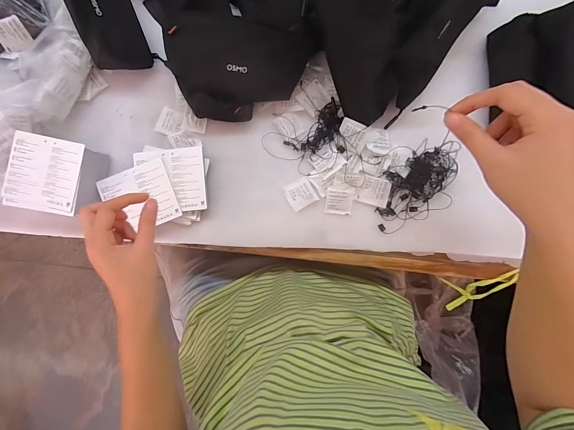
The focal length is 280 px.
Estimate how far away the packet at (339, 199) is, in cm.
40.6
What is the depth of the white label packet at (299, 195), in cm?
40.8
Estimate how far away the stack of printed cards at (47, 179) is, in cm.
37.9
